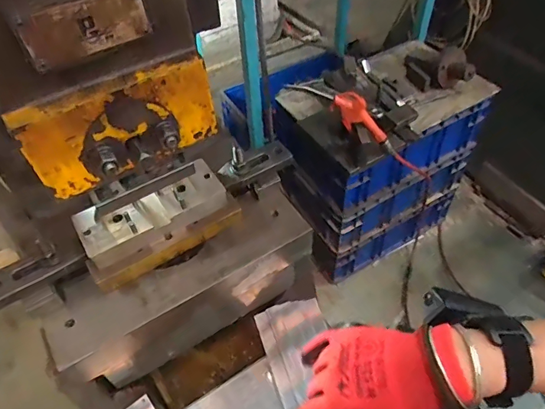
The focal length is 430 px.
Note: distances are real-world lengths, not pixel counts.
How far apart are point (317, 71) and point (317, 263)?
56.1cm

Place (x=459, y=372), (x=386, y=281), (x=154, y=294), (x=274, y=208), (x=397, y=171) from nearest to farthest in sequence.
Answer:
(x=459, y=372), (x=154, y=294), (x=274, y=208), (x=397, y=171), (x=386, y=281)

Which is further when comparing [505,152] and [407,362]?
[505,152]

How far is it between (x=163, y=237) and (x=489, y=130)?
4.103ft

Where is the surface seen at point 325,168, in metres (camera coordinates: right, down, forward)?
(0.127, -0.086, 1.020)

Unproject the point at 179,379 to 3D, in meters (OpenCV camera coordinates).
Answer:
(-0.230, 0.436, 1.082)

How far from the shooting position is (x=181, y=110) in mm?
416

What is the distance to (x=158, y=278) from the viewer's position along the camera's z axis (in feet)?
1.89

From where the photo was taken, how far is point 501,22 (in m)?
1.40

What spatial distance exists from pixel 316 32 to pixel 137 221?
1752 mm

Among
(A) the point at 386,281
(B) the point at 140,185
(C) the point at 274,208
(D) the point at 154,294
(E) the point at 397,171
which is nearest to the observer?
(B) the point at 140,185

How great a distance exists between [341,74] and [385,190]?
32.5 cm

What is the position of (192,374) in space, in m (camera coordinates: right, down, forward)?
(-0.201, 0.426, 1.090)

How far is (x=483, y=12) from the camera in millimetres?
1190

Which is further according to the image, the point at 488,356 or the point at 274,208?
the point at 274,208

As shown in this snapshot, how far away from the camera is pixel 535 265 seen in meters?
1.31

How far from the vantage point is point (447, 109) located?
1.04 metres

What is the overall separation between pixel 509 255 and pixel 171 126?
4.198 feet

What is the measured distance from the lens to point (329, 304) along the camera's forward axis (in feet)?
4.32

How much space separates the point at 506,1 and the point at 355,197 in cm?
85.8

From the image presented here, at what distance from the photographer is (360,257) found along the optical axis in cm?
129.6

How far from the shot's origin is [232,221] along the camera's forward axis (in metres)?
0.61

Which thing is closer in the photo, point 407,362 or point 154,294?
point 407,362
